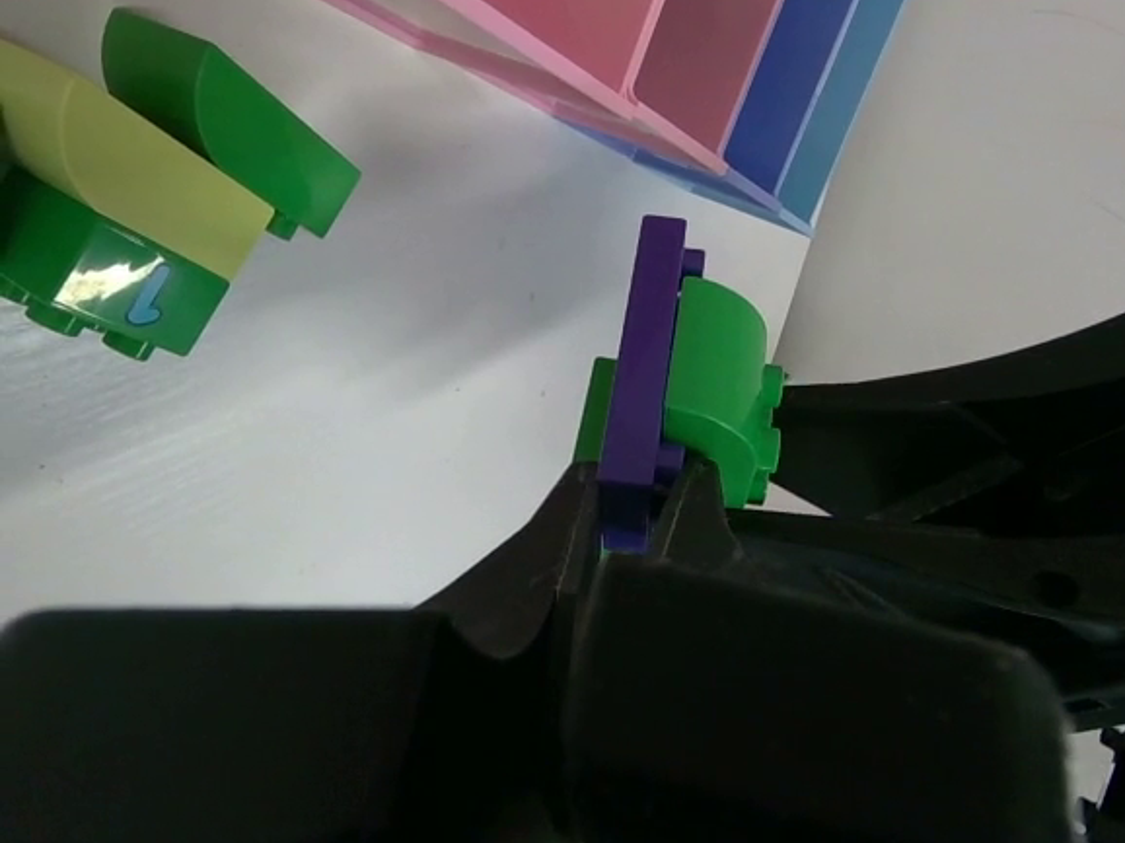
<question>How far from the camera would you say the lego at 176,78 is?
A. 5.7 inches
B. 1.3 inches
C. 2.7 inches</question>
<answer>A</answer>
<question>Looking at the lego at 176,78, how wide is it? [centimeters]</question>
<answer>1.9 centimeters.</answer>
